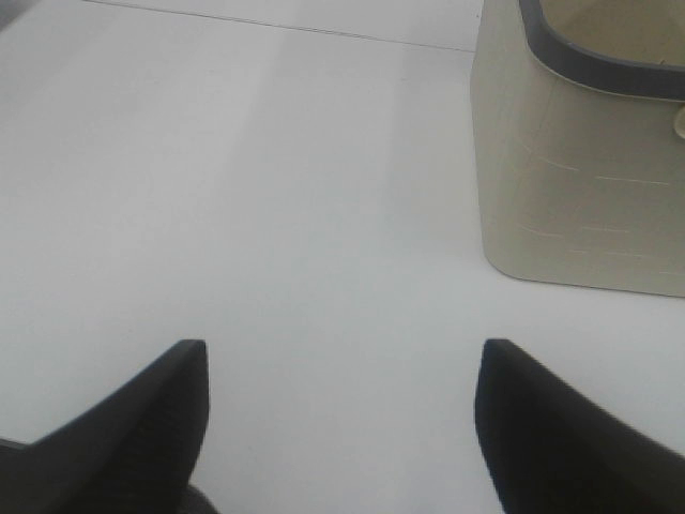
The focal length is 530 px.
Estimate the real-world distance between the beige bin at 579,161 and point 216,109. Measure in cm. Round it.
38 cm

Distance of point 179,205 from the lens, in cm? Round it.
48 cm

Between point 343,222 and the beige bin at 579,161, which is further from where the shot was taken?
point 343,222

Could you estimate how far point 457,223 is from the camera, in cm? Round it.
48 cm

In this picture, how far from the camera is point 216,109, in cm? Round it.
58 cm

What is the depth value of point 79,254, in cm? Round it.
44 cm

